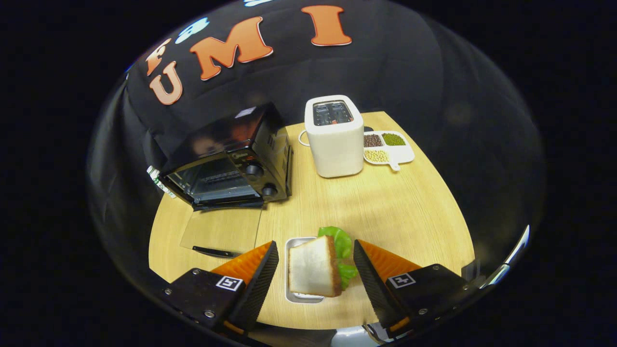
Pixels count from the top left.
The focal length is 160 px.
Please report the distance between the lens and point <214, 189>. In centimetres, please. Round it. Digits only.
40
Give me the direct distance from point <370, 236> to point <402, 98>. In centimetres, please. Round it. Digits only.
65
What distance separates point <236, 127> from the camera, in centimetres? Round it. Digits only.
29
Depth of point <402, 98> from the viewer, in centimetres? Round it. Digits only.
52
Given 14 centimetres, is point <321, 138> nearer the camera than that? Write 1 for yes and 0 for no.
0
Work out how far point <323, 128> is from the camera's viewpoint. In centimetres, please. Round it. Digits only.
28
